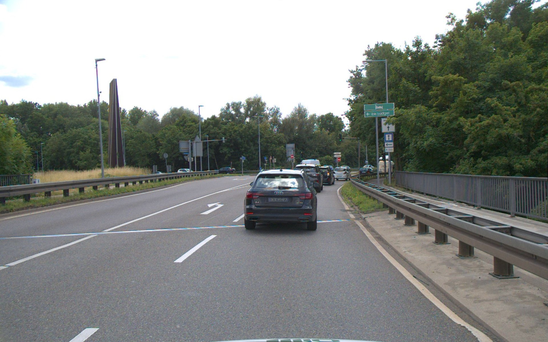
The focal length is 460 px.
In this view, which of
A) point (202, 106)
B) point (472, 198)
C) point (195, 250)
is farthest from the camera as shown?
point (202, 106)

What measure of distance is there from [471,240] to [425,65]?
26.5 metres

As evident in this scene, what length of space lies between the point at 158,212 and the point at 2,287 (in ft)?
31.1

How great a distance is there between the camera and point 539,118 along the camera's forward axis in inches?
763

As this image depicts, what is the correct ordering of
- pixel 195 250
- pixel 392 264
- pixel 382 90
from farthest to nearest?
pixel 382 90, pixel 195 250, pixel 392 264

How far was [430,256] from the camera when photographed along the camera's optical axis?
7475mm

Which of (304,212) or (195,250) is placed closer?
(195,250)

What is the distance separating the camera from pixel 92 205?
1716 centimetres

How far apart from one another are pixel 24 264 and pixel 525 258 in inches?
274

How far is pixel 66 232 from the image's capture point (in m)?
10.6

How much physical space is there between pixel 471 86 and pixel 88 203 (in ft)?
67.0

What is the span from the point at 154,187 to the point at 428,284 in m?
23.9

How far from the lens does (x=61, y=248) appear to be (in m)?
8.62

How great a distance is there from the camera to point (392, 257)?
7807 millimetres

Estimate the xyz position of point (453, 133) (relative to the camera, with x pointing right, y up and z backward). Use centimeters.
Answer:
(1010, 192, -2656)

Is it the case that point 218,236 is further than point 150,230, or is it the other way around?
point 150,230

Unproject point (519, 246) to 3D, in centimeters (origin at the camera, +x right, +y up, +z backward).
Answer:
(254, -79, -486)

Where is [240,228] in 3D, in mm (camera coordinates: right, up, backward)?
(-928, -1412, -11264)

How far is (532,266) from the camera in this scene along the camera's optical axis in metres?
4.62

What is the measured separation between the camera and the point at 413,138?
1025 inches

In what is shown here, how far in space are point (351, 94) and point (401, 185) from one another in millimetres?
21935

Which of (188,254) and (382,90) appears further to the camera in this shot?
(382,90)

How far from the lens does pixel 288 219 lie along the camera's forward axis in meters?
10.2
